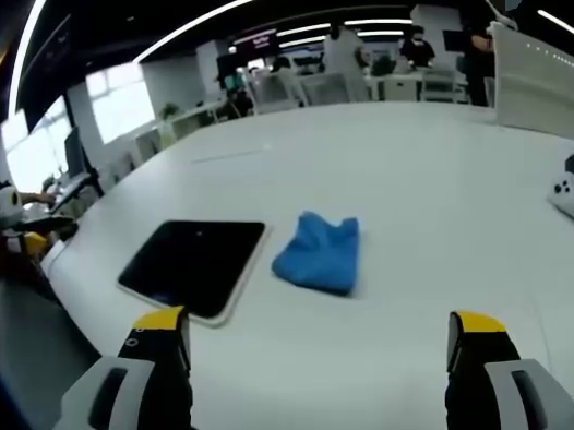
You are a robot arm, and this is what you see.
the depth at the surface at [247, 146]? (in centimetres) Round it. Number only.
69
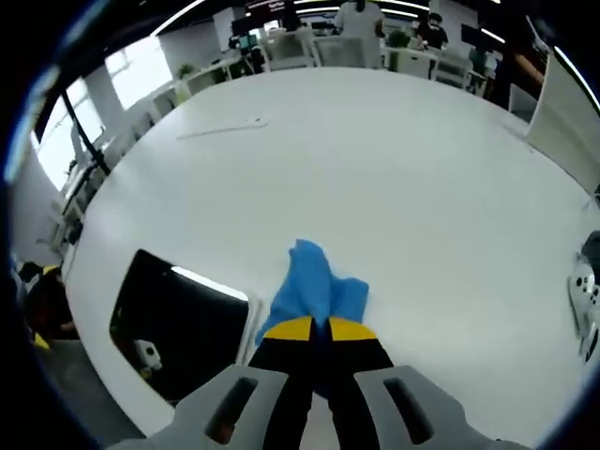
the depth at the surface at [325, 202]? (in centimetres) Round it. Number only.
23
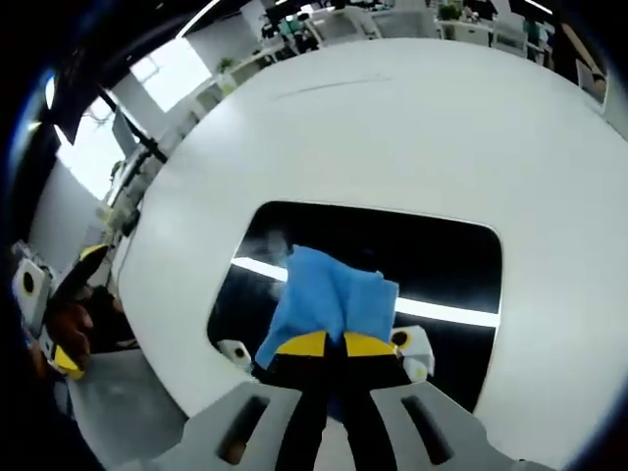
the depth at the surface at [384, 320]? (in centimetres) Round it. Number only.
11
